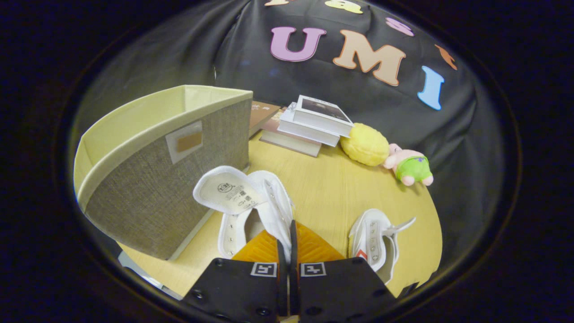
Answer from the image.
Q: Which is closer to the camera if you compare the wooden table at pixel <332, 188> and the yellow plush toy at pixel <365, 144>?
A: the wooden table
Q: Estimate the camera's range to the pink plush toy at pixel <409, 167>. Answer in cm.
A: approximately 34.7 cm
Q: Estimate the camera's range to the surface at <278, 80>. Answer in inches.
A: approximately 28.5 in
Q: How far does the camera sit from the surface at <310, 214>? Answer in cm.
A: approximately 25.0 cm
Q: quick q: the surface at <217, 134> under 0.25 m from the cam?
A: yes
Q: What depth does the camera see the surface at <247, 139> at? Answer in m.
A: approximately 0.237 m
